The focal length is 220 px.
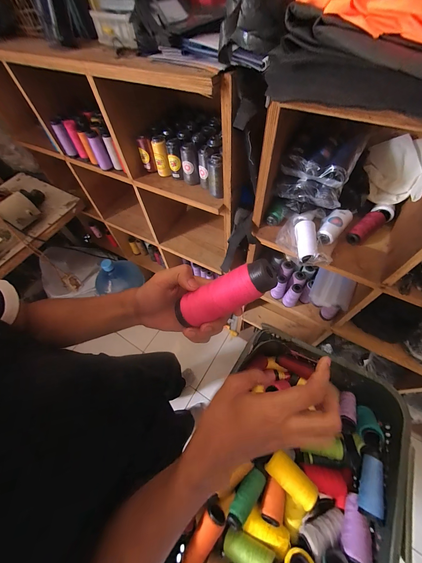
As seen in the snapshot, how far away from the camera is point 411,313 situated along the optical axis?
609 mm

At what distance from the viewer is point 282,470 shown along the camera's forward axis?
0.495m

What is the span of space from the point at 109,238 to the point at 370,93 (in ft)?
4.424

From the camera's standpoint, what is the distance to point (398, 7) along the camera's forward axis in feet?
0.686

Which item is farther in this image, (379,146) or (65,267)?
(65,267)

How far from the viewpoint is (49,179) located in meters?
1.113

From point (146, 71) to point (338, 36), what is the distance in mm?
344

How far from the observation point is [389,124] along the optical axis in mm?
286

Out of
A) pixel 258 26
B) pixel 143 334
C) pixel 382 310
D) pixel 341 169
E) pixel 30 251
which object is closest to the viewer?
pixel 258 26

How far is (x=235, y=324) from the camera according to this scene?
55.21 inches

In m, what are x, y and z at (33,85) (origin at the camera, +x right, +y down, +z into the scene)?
(-0.523, -0.583, 0.623)

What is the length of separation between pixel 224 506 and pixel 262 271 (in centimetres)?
58.5

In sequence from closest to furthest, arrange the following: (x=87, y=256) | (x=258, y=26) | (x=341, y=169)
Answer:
(x=258, y=26), (x=341, y=169), (x=87, y=256)

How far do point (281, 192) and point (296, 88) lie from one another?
0.833ft

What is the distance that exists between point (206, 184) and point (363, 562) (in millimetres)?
888

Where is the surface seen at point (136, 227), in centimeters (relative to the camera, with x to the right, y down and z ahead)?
(-34.5, -26.1, 101.7)

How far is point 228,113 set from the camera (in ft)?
1.353

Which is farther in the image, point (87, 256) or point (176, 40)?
point (87, 256)

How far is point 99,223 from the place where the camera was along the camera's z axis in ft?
4.264

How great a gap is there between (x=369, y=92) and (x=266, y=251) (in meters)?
0.533

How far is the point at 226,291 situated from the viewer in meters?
0.222

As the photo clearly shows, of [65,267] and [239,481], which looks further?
[65,267]

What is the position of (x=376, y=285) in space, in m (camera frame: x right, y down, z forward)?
(0.391, 0.006, 0.512)
